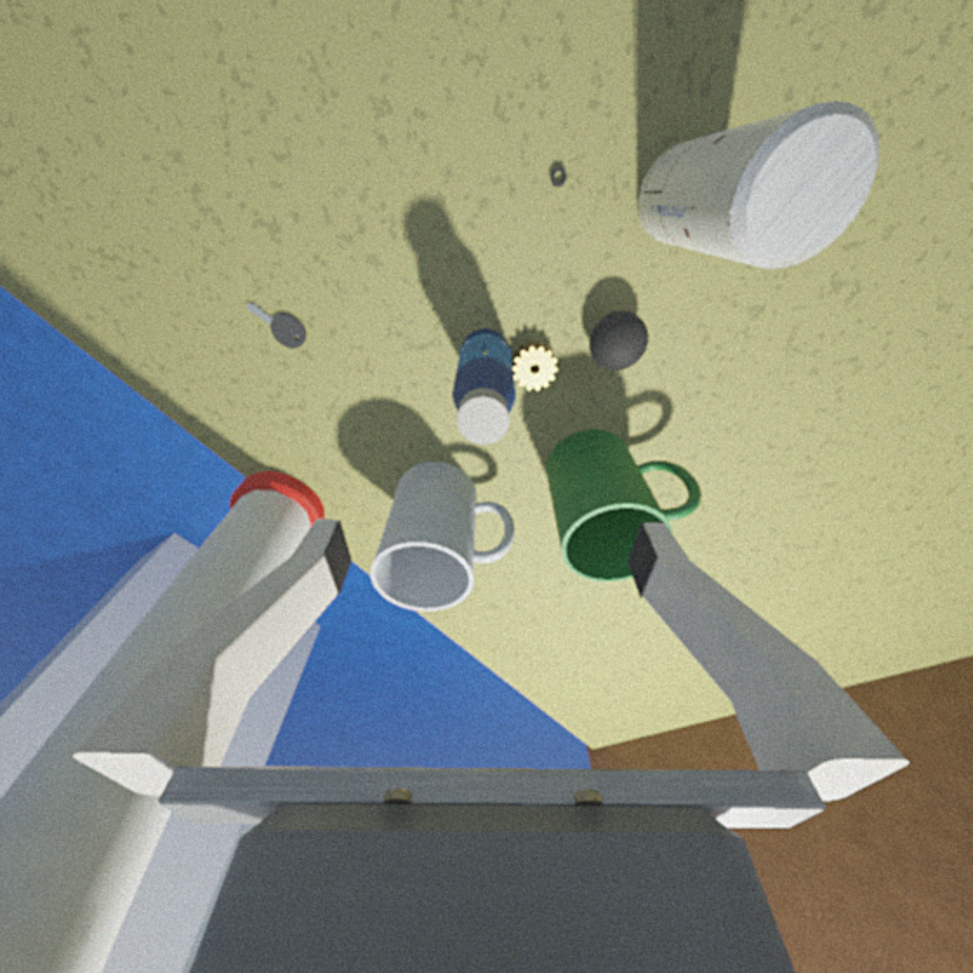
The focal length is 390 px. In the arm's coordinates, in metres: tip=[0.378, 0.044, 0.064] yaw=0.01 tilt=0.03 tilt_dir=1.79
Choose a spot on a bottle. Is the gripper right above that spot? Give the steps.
Bottle: pixel (483, 386)
Going straight down, the gripper lands at: (490, 403)
Gap right in the image: about -0.004 m
Gap up in the image: about 0.003 m
Image right, in the arm's axes = (cos(yaw), sin(yaw)) = (cos(0.01), sin(0.01)) = (1.000, 0.010)
Image up, in the arm's axes = (-sin(yaw), cos(yaw)) = (-0.010, 1.000)
Move = gap right * image right + gap up * image up = -0.004 * (1.000, 0.010) + 0.003 * (-0.010, 1.000) = (-0.004, 0.003) m
Goal = tip + move = (0.378, 0.044) + (-0.004, 0.003) = (0.374, 0.047) m
Length of the move = sqrt((-0.004)^2 + 0.003^2) = 0.005 m
Lined up (within 0.02 m)? 0.005 < 0.02, so yes
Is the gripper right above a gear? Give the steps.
Gear: pixel (536, 372)
Going straight down, the gripper lands at: (490, 403)
Gap right in the image: about 0.037 m
Gap up in the image: about -0.020 m (measured parallel to the ground, though from here the point appears above the landing spot)
Image right, in the arm's axes = (cos(yaw), sin(yaw)) = (cos(0.01), sin(0.01)) = (1.000, 0.010)
Image up, in the arm's axes = (-sin(yaw), cos(yaw)) = (-0.010, 1.000)
Move = gap right * image right + gap up * image up = 0.037 * (1.000, 0.010) + (-0.020) * (-0.010, 1.000) = (0.037, -0.020) m
Goal = tip + move = (0.378, 0.044) + (0.037, -0.020) = (0.415, 0.024) m
Length of the move = sqrt(0.037^2 + (-0.020)^2) = 0.042 m
Lined up (within 0.02 m)? 0.042 >= 0.02, so no
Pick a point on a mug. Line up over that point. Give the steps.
Mug: pixel (598, 485)
Going straight down, the gripper lands at: (490, 403)
Gap right in the image: about 0.083 m
Gap up in the image: about -0.081 m
Image right, in the arm's axes = (cos(yaw), sin(yaw)) = (cos(0.01), sin(0.01)) = (1.000, 0.010)
Image up, in the arm's axes = (-sin(yaw), cos(yaw)) = (-0.010, 1.000)
Move = gap right * image right + gap up * image up = 0.083 * (1.000, 0.010) + (-0.081) * (-0.010, 1.000) = (0.084, -0.080) m
Goal = tip + move = (0.378, 0.044) + (0.084, -0.080) = (0.462, -0.036) m
Length of the move = sqrt(0.084^2 + (-0.080)^2) = 0.116 m
Already lined up (within 0.02 m)? 0.116 >= 0.02, so no
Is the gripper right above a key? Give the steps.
Key: pixel (282, 327)
Going straight down, the gripper lands at: (490, 403)
Gap right in the image: about -0.166 m
Gap up in the image: about 0.009 m
Image right, in the arm's axes = (cos(yaw), sin(yaw)) = (cos(0.01), sin(0.01)) = (1.000, 0.010)
Image up, in the arm's axes = (-sin(yaw), cos(yaw)) = (-0.010, 1.000)
Move = gap right * image right + gap up * image up = -0.166 * (1.000, 0.010) + 0.009 * (-0.010, 1.000) = (-0.166, 0.007) m
Goal = tip + move = (0.378, 0.044) + (-0.166, 0.007) = (0.212, 0.051) m
Length of the move = sqrt((-0.166)^2 + 0.007^2) = 0.166 m
Lined up (within 0.02 m)? 0.166 >= 0.02, so no
